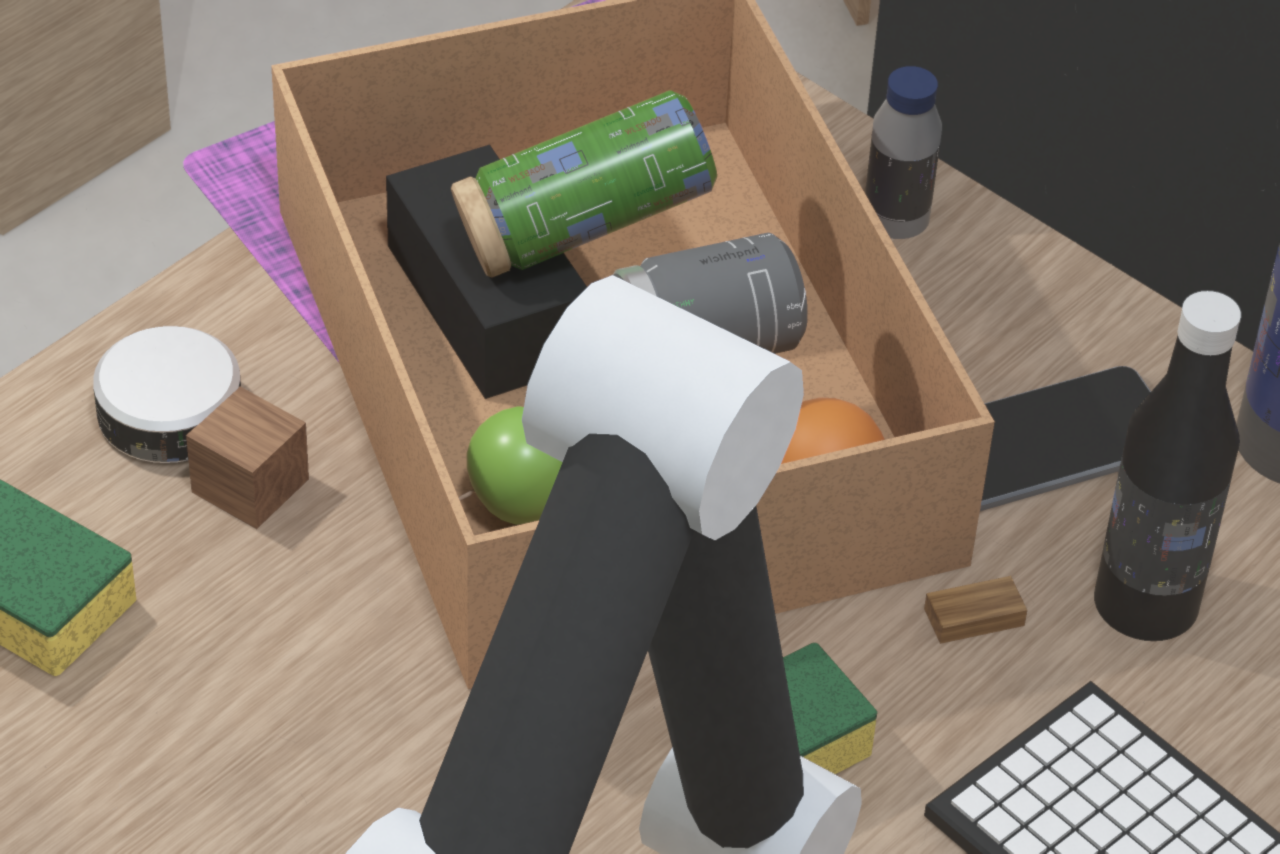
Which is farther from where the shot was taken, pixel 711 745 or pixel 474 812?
pixel 711 745

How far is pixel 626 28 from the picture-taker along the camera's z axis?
2.071 m

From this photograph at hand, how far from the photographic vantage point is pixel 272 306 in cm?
203.5

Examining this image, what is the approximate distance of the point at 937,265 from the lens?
208.0 centimetres

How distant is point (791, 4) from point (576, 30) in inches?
65.75

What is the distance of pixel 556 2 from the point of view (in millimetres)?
3689

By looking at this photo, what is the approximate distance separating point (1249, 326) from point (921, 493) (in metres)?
0.732

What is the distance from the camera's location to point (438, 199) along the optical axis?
2011 millimetres

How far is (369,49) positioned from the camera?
201.7 centimetres

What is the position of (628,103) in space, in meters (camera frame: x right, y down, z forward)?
(-0.007, -0.205, 2.118)

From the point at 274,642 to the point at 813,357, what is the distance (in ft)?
1.256

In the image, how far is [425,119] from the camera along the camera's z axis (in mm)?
2069

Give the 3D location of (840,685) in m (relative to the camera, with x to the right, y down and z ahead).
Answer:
(0.108, 0.139, 1.798)

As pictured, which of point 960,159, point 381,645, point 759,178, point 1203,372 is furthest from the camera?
point 960,159

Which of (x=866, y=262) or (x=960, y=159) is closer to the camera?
(x=866, y=262)

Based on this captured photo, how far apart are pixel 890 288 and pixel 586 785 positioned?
2.336 feet

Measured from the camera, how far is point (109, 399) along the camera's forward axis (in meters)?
1.929
